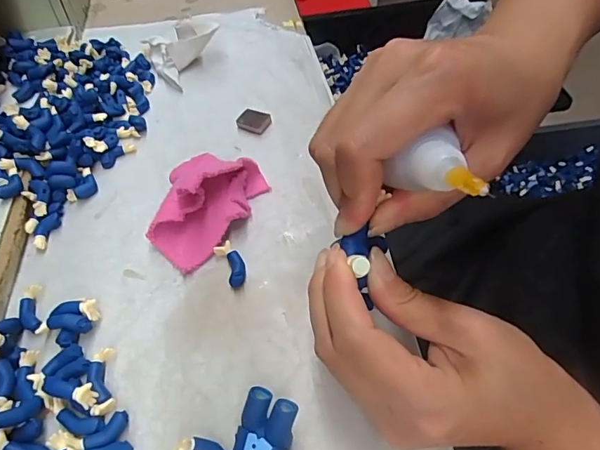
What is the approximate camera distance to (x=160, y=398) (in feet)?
0.697

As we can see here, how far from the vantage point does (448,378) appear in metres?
0.159

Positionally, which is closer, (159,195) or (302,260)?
(302,260)

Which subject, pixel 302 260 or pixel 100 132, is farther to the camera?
pixel 100 132

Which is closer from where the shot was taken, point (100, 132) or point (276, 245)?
point (276, 245)

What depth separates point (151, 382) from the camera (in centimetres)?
21.9

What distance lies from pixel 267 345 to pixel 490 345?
0.108 metres

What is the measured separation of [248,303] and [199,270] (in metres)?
0.038

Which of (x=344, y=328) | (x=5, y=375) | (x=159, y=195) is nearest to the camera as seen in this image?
(x=344, y=328)

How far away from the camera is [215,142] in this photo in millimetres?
341

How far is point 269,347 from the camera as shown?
0.761ft

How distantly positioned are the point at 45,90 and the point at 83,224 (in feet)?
0.436

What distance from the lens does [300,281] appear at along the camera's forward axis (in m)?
0.260

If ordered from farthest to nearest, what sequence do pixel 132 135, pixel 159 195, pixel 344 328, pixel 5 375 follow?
pixel 132 135 → pixel 159 195 → pixel 5 375 → pixel 344 328

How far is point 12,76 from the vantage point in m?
0.359

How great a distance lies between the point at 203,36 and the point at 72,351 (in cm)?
29.0

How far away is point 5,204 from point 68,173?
0.045 metres

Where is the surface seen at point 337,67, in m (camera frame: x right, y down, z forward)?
(0.062, -0.268, 0.811)

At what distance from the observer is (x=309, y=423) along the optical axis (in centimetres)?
20.7

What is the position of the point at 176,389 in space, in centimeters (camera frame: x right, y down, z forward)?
(-6.3, 8.4, 21.6)

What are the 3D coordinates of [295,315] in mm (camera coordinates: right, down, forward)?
(-3, 51, 245)

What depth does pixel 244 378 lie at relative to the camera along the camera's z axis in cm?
21.9

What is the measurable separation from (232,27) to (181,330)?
0.320 m
